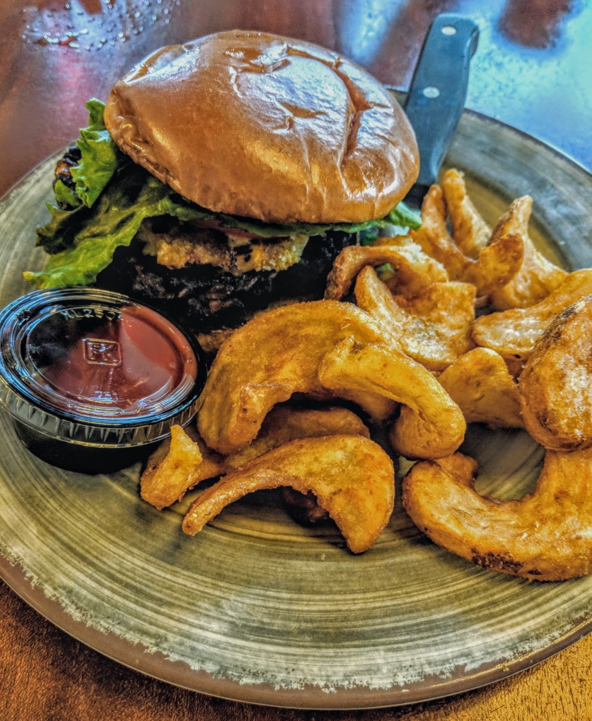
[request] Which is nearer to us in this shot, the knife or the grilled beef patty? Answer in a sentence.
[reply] That would be the grilled beef patty.
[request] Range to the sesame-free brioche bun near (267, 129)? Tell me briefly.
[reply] Close to 27.5 cm.
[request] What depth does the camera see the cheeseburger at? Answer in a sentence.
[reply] It's 27.4 cm away.
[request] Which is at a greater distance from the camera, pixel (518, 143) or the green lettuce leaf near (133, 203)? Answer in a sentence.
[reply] Pixel (518, 143), it's more distant.
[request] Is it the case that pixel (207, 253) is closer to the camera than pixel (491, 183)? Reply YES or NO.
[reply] YES.
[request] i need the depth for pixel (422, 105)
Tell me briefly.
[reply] 37.3 cm, roughly.
